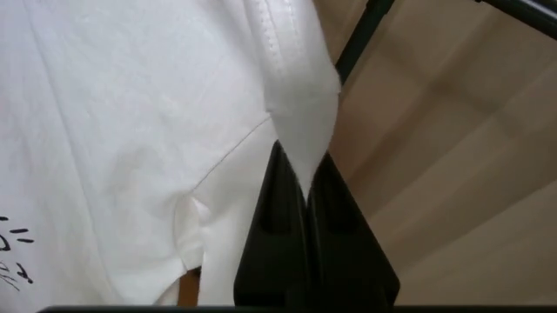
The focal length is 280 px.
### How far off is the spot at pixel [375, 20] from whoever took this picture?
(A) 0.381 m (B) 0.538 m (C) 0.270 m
(C)

